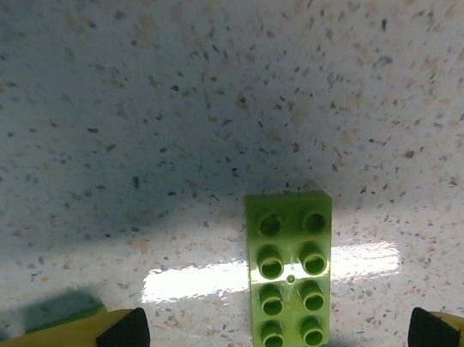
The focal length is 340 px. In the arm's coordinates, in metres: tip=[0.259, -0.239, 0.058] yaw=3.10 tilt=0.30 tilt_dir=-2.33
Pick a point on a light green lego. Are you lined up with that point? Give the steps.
Light green lego: pixel (289, 270)
Where the gripper would land: (262, 277)
Offset right in the image: about 0.011 m
Offset up in the image: about 0.001 m
Image right, in the arm's axes = (cos(yaw), sin(yaw)) = (cos(3.10), sin(3.10)) = (-0.999, 0.042)
Image up, in the arm's axes = (-sin(yaw), cos(yaw)) = (-0.042, -0.999)
Move = offset right * image right + offset up * image up = 0.011 * (-0.999, 0.042) + 0.001 * (-0.042, -0.999) = (-0.011, -0.001) m
New position = tip + move = (0.259, -0.239) + (-0.011, -0.001) = (0.248, -0.240) m
Distance to move = sqrt((-0.011)^2 + (-0.001)^2) = 0.011 m
Lined up (within 0.02 m)? 0.011 < 0.02, so yes
